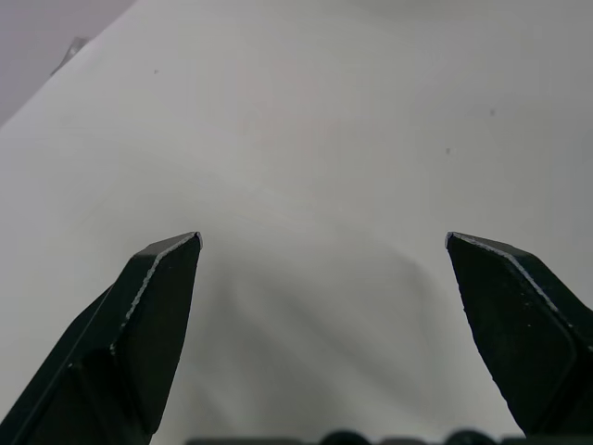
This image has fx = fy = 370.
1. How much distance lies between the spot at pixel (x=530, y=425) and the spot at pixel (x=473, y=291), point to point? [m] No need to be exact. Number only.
0.03
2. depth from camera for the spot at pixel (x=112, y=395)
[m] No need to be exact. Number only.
0.06
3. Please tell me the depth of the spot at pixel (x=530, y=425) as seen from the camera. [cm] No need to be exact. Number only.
7
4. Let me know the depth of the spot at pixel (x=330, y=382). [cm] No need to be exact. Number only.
12
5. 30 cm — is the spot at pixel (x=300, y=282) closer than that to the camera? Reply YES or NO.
YES
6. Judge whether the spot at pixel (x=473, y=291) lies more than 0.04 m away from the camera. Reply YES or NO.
YES
